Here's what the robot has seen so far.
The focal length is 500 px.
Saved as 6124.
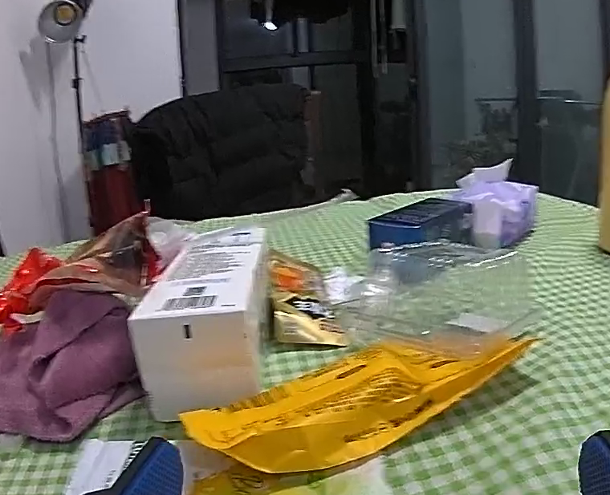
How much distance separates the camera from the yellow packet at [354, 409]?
9.5 in
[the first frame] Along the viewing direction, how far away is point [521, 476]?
7.9 in
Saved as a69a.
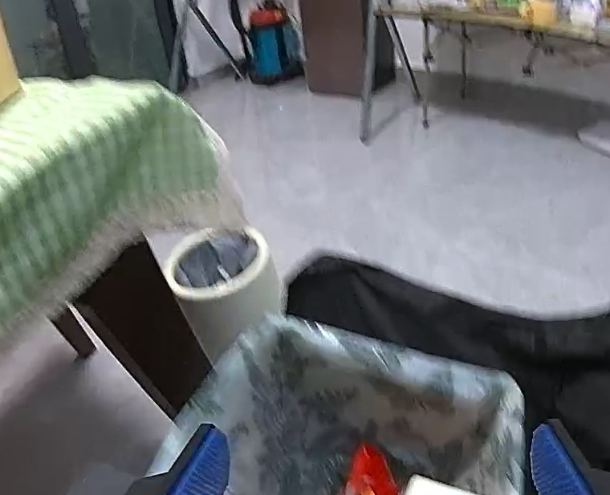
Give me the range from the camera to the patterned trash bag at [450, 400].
13.7 in
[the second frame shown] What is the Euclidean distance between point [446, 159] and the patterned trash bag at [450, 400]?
57.8 in
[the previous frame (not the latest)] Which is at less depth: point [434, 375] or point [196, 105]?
point [434, 375]
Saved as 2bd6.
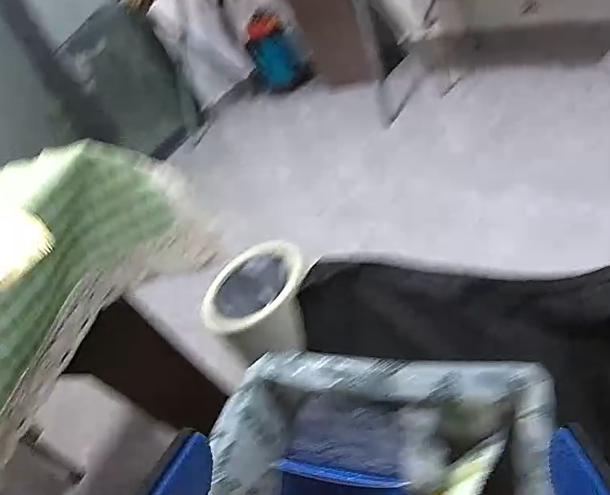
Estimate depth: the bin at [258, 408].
13.0 in
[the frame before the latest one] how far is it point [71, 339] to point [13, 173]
40.7 in
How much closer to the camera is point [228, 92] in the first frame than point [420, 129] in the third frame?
15.6 in
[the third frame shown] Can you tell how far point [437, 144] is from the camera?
61.4 in
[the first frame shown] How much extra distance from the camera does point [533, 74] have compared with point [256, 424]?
78.3 in
